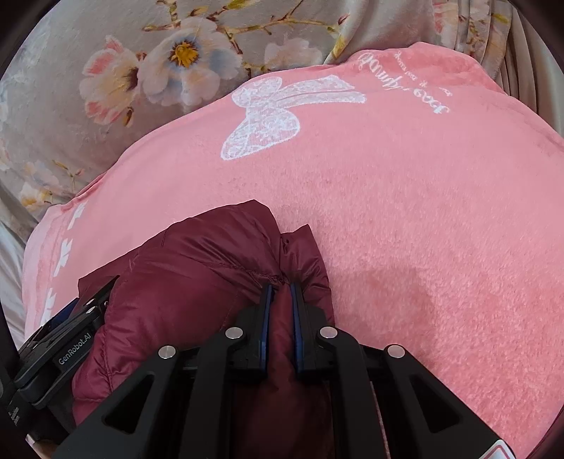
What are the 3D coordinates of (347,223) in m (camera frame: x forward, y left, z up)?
(0.142, -0.043, 0.009)

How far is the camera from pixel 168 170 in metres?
0.289

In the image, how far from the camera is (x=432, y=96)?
0.690 feet

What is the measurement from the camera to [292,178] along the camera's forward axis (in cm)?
18.7

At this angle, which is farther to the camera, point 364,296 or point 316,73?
point 316,73

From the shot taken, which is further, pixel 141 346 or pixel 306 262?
pixel 306 262

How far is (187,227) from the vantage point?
0.134 metres

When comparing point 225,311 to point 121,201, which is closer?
point 225,311

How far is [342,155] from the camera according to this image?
7.23 inches

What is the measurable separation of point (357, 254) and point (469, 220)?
0.087 meters

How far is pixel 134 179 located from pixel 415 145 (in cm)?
43.1

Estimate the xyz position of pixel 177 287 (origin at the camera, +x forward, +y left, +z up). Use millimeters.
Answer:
(104, 56, -26)

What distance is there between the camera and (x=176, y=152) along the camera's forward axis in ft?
1.011

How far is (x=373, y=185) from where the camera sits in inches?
6.03

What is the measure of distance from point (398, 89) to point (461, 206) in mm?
234

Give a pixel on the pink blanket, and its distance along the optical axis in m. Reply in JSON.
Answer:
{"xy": [423, 212], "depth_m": 0.126}

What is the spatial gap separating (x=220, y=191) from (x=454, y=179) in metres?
0.219

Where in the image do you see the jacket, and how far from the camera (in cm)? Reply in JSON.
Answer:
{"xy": [197, 268], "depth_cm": 11.5}

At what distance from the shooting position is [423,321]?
0.091 meters
